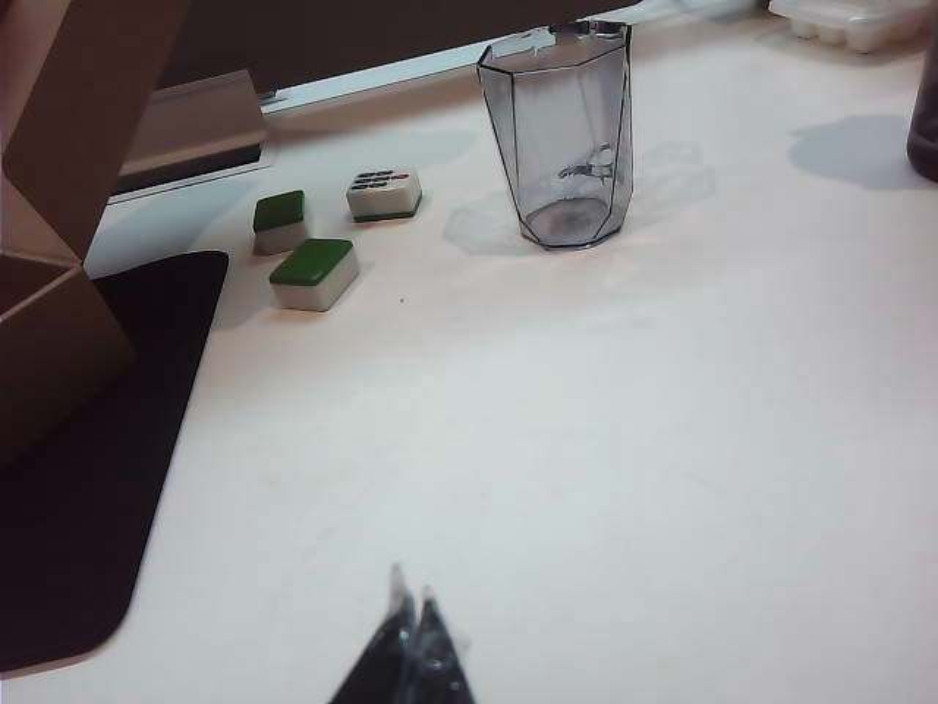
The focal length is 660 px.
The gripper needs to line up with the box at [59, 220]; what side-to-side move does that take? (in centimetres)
19.4 cm left
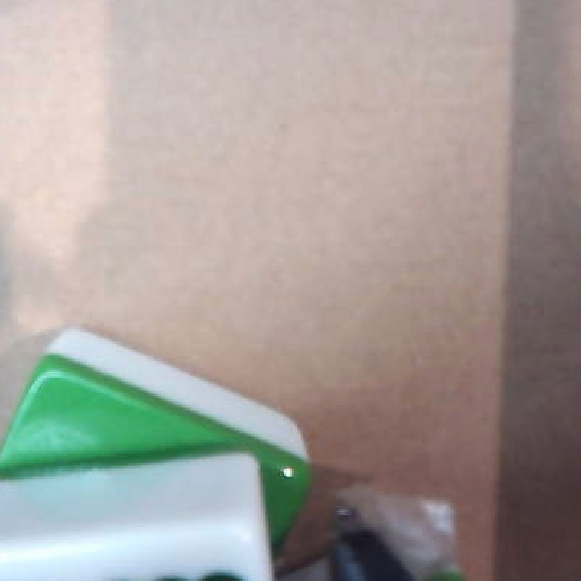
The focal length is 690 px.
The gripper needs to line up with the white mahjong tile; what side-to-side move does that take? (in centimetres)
0.2 cm left
